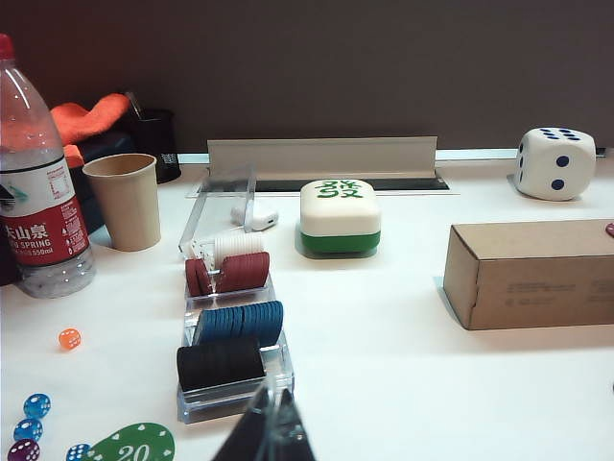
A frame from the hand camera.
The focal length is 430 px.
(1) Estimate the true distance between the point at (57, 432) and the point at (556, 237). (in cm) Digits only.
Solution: 39.5
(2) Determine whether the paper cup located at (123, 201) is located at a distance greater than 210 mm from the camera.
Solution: yes
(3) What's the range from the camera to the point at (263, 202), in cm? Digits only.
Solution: 61.1
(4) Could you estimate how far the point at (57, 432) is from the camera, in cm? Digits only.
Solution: 28.1
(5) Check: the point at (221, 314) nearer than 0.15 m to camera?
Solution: no
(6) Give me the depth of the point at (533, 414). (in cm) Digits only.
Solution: 28.6
